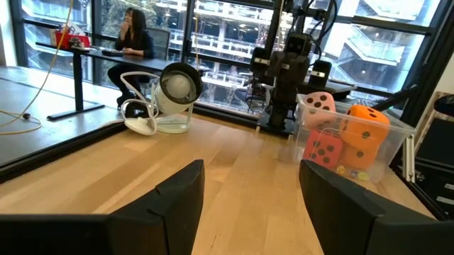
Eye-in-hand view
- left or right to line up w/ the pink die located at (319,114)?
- right
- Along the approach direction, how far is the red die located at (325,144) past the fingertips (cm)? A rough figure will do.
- 36 centimeters
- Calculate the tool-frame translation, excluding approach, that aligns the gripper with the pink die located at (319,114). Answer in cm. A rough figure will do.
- right by 18 centimeters, then down by 8 centimeters
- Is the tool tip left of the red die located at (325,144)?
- yes
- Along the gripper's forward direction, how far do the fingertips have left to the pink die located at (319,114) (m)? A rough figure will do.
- 0.36 meters
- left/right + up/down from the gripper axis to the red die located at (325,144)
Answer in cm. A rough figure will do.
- right by 20 centimeters, then down by 14 centimeters
